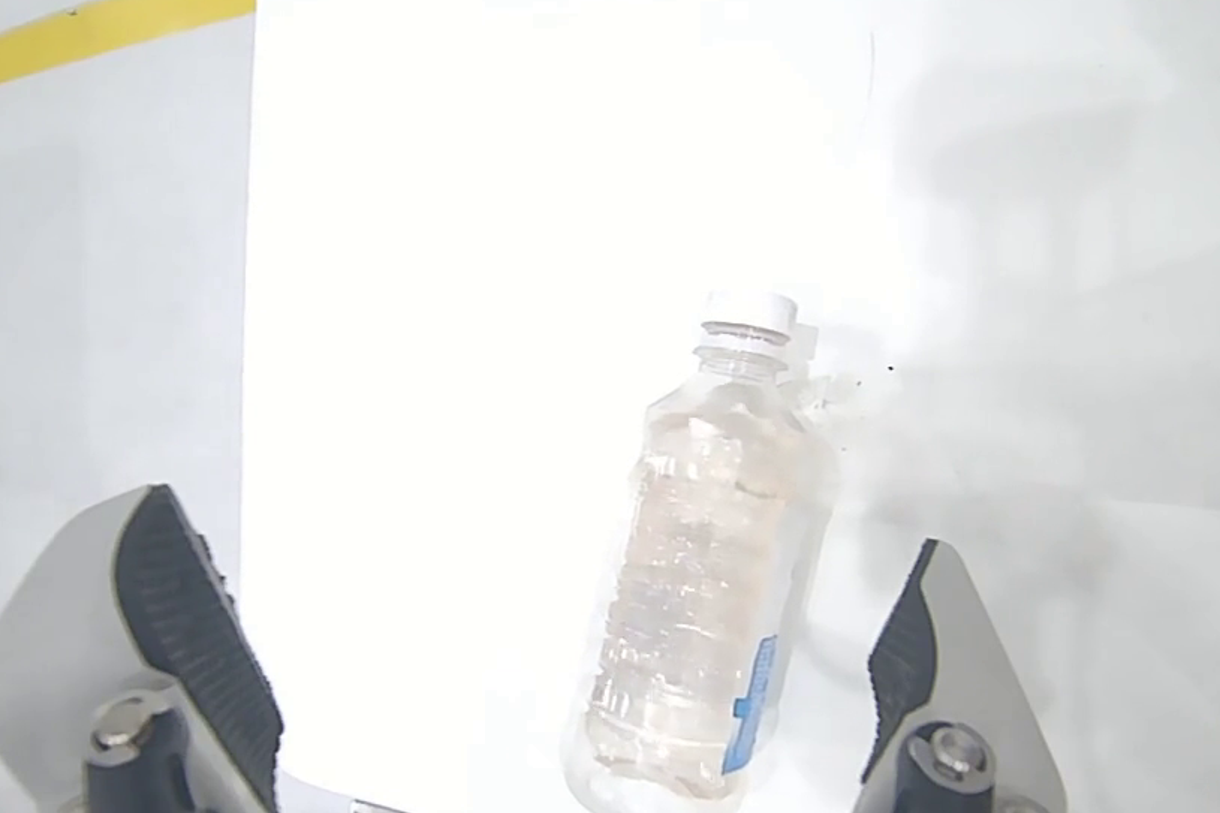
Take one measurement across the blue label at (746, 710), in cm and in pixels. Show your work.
Real size: about 4.6 cm
Edges: (732, 772), (763, 639)
Size in the image = sqrt((763 - 732)^2 + (772 - 639)^2) = 137 px
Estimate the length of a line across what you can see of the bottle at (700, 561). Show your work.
Real size: about 6.4 cm
Edges: (627, 543), (791, 584)
Size in the image = sqrt((791 - 627)^2 + (584 - 543)^2) = 169 px
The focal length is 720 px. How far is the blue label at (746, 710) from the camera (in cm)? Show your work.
Distance = focal length * real size / size in the image = 720 * 4.6 / 137 = 24.2 cm
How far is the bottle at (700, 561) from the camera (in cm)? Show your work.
Distance = focal length * real size / size in the image = 720 * 6.4 / 169 = 27.3 cm
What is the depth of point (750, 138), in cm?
26.3
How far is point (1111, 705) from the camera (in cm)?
23.3
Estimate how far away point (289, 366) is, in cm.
34.5
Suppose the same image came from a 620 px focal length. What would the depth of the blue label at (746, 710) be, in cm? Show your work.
Distance = focal length * real size / size in the image = 620 * 4.6 / 137 = 20.8 cm
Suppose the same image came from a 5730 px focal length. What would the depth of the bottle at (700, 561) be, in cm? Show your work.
Distance = focal length * real size / size in the image = 5730 * 6.4 / 169 = 217.0 cm
